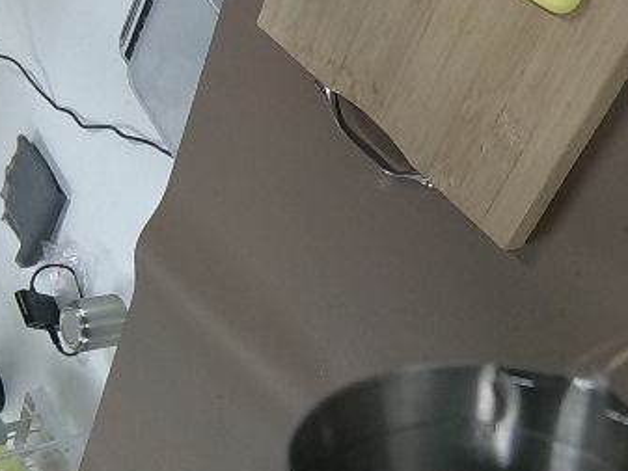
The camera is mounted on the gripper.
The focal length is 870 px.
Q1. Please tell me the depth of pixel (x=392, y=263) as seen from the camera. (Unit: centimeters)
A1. roughly 52.3 cm

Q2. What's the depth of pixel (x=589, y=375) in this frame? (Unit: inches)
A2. roughly 16.8 in

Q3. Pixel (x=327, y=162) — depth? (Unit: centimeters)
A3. roughly 55.6 cm

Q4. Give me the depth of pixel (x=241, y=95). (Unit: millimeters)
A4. roughly 613 mm

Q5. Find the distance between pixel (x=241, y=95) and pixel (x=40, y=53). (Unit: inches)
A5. roughly 20.9 in

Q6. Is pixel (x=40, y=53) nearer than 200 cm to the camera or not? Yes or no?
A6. yes

